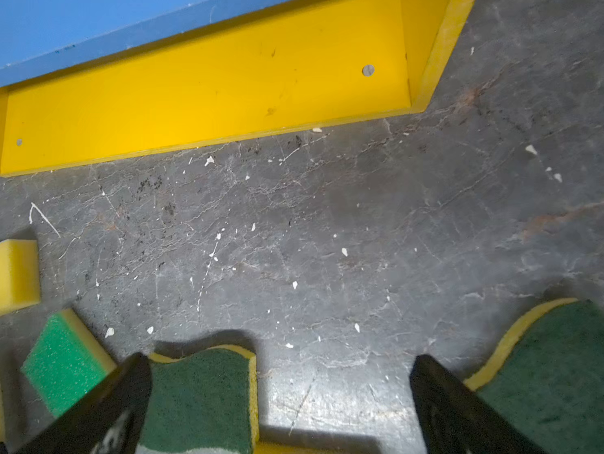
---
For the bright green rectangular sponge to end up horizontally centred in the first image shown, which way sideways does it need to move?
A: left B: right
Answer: B
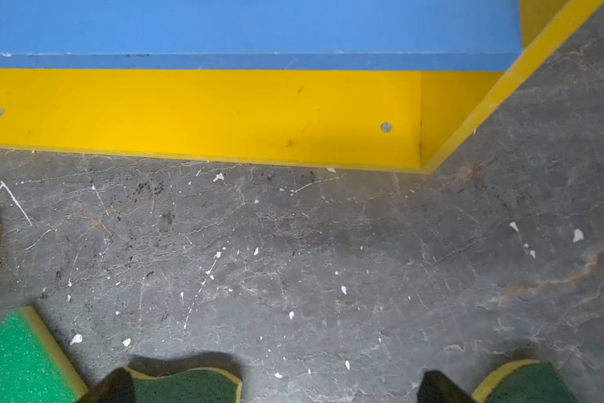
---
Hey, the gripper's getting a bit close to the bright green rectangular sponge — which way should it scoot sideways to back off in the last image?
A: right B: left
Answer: A
